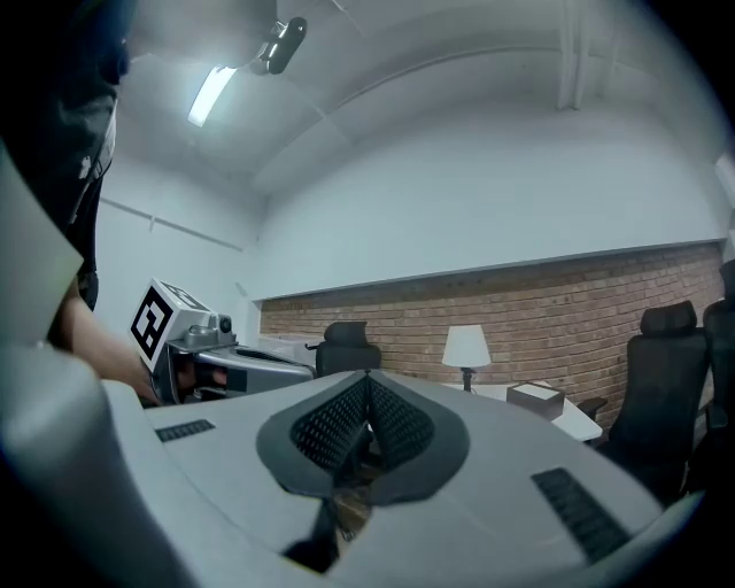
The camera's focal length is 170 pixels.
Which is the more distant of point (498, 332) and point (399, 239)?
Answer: Point (399, 239).
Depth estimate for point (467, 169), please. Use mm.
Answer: About 985 millimeters.
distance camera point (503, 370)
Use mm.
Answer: About 805 millimeters.
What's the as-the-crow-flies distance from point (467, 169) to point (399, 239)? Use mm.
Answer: About 722 millimeters.
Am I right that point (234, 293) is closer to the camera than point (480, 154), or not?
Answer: No.
